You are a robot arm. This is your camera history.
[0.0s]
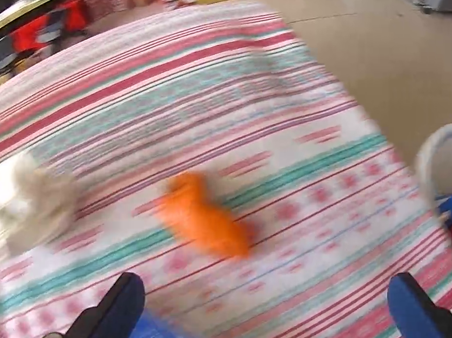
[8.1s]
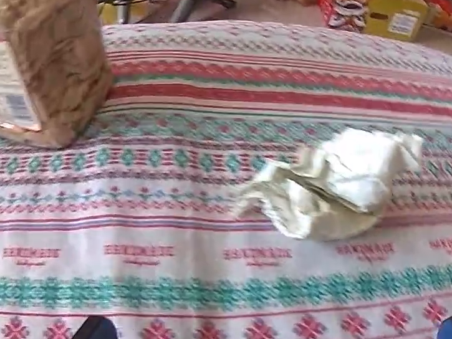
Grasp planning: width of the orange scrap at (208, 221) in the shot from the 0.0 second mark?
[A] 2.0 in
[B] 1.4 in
[B]
